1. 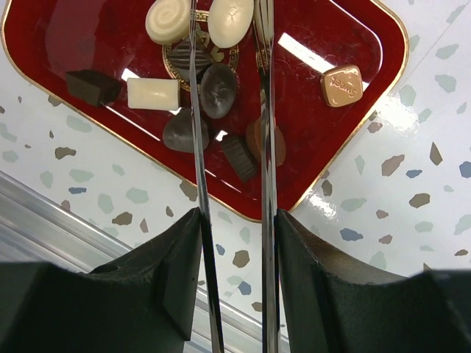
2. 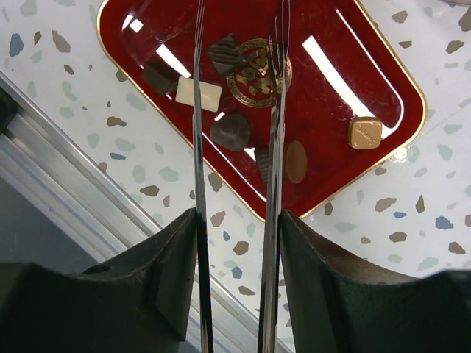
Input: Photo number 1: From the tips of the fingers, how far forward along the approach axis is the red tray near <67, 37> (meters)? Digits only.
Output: 0.132
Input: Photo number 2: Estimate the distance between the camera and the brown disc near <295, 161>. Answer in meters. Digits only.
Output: 0.245
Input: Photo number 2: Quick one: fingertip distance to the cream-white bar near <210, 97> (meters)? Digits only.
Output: 0.124
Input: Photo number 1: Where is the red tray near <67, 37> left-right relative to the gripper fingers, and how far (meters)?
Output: 0.126 left
